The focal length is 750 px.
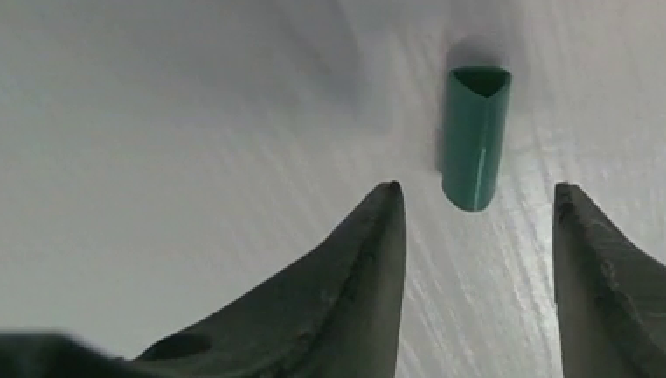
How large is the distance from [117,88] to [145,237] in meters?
0.04

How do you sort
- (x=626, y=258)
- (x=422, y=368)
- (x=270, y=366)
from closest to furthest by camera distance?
(x=270, y=366)
(x=626, y=258)
(x=422, y=368)

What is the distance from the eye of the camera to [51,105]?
0.16 m

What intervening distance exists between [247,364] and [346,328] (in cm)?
2.3

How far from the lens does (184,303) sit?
0.634 ft

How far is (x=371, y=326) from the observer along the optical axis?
10.9 centimetres

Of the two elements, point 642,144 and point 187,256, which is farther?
point 187,256

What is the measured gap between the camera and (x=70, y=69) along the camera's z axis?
152mm

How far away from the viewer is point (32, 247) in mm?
181

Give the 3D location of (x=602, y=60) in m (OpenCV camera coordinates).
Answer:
(0.055, -0.026, 0.147)

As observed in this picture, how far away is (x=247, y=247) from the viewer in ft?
0.59

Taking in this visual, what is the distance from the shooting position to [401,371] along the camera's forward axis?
0.697 feet

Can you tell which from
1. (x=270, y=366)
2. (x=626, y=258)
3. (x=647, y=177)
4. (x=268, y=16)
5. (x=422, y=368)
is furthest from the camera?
(x=422, y=368)

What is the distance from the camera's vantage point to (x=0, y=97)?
6.14 inches

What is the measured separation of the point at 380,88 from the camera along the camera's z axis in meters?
0.15

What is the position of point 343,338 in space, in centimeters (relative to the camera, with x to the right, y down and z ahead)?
(0.2, 1.7, 8.9)

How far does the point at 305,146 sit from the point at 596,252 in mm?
77

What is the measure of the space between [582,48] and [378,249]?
66mm

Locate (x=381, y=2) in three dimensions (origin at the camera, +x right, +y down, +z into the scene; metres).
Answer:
(0.009, -0.035, 0.141)

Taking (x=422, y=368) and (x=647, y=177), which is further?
(x=422, y=368)

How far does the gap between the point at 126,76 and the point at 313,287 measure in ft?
0.24

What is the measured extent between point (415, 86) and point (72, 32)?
0.211ft
